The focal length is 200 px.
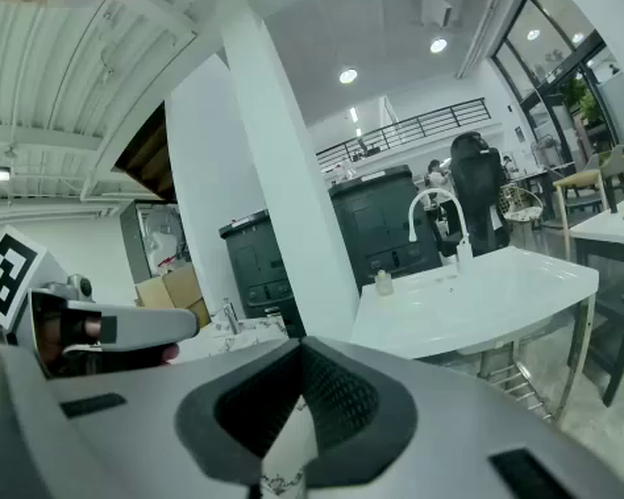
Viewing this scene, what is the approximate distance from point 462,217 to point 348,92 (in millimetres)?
6042

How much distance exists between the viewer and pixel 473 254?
1.135 m

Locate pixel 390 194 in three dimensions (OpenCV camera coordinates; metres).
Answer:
(0.430, -0.300, 1.026)

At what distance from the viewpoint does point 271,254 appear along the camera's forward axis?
44.93 inches

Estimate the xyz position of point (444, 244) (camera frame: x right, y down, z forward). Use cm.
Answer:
(96.5, -3.3, 130.5)

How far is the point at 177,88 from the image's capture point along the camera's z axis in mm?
1223

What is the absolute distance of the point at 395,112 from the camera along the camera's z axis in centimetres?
499.1

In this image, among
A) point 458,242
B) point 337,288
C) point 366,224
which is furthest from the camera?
point 458,242

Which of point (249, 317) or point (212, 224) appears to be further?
point (212, 224)

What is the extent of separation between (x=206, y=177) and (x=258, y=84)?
0.979m

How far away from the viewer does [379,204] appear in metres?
1.033

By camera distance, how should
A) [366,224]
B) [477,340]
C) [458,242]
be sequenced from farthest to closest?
[458,242] → [366,224] → [477,340]

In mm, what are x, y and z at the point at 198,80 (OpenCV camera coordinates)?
(-1162, -1736, 1472)

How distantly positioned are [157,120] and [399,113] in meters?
6.114

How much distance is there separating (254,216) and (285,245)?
0.460 metres

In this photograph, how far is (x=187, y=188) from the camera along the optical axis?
1.262 m

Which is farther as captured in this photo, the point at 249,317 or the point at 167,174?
the point at 167,174

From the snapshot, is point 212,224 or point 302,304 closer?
point 302,304

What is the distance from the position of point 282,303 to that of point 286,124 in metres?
0.941

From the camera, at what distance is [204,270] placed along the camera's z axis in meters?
1.270

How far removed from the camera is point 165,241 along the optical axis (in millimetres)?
1822

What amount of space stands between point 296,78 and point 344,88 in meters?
1.475

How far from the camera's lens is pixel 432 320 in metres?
0.507
